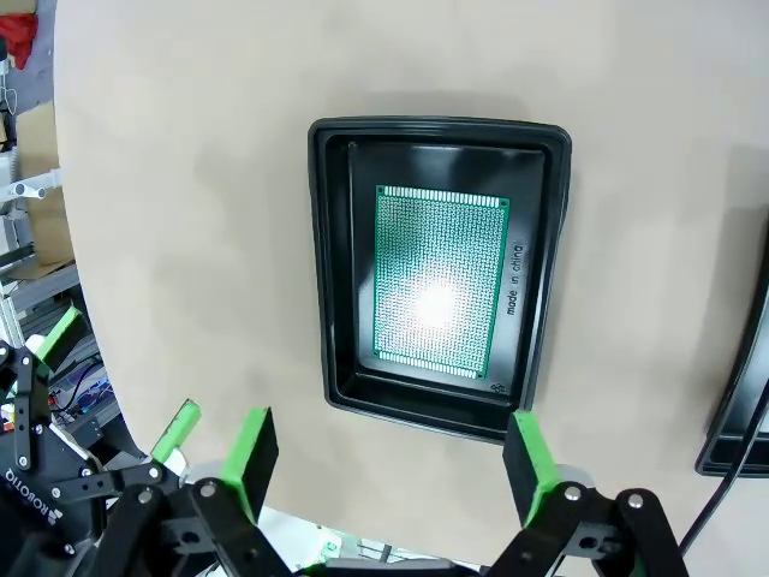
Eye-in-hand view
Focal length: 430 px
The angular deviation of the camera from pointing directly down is 28 degrees.
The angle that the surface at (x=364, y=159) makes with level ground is 3 degrees.
